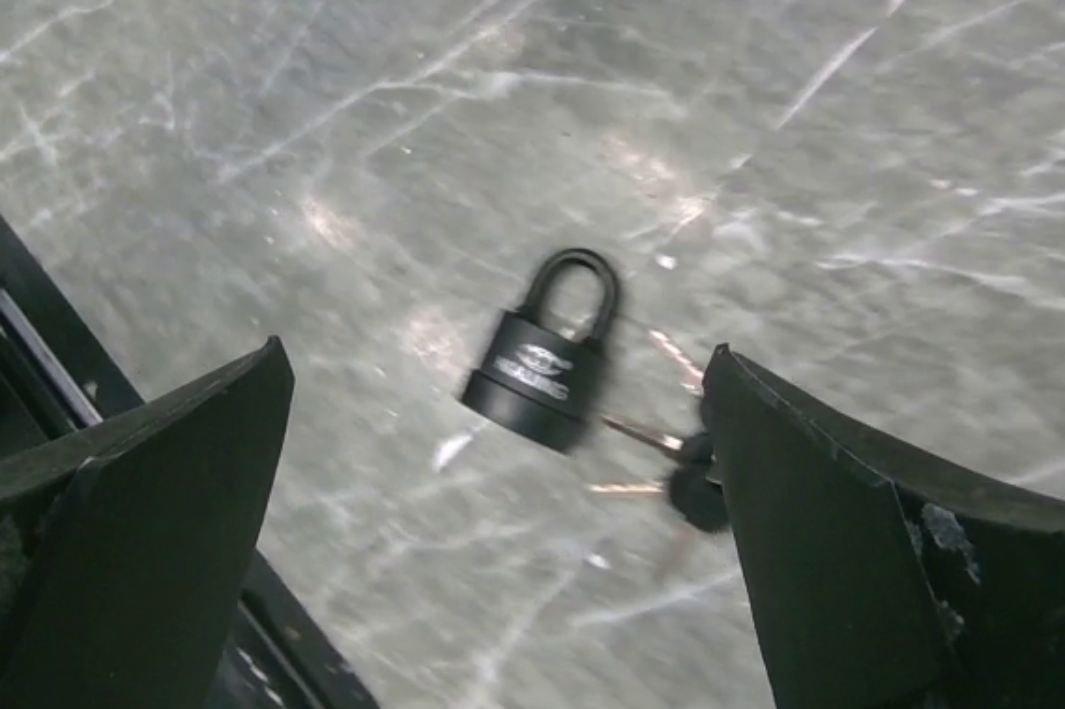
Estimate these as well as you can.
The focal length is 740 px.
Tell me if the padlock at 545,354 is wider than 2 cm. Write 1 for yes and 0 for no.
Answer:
1
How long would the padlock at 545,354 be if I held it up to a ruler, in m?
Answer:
0.09
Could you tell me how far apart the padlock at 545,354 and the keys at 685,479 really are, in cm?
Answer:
8
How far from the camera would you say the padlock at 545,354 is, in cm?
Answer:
33
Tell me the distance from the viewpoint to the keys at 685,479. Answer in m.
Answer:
0.32
